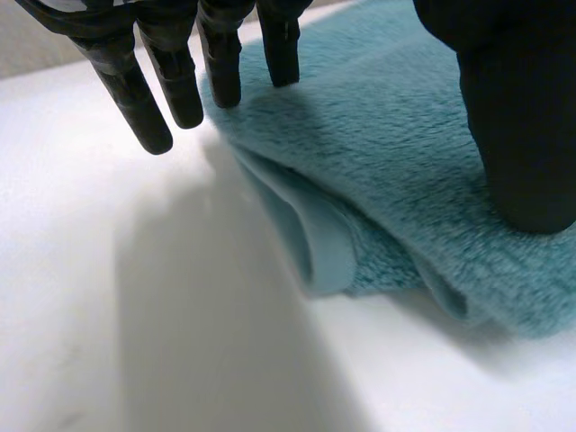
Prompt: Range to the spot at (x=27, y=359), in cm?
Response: 12.8 cm or so.

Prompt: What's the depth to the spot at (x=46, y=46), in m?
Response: About 0.522 m from the camera.

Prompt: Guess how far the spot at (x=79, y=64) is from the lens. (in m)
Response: Depth: 0.529 m.

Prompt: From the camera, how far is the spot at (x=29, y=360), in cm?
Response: Its depth is about 12.8 cm.

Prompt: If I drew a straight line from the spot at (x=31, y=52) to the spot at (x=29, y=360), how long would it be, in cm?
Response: roughly 56.9 cm

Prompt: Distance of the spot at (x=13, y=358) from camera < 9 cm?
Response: no

